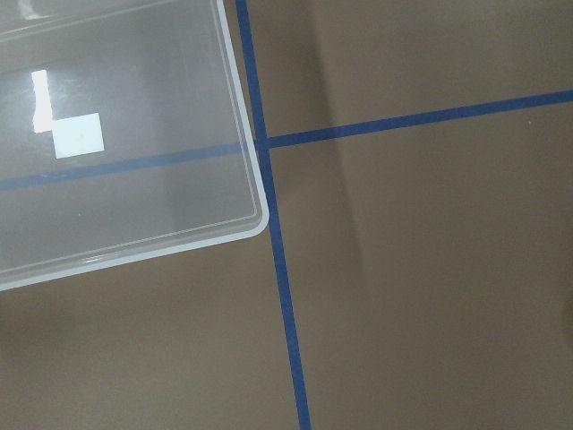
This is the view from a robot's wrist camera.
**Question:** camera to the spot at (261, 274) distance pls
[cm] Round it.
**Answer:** 39 cm

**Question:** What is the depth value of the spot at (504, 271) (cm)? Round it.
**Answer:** 39 cm

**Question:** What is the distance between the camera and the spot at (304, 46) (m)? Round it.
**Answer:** 0.41 m

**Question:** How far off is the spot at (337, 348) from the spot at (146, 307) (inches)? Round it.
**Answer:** 7 in

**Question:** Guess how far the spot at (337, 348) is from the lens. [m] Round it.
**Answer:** 0.39 m

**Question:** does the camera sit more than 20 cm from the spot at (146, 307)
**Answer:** Yes

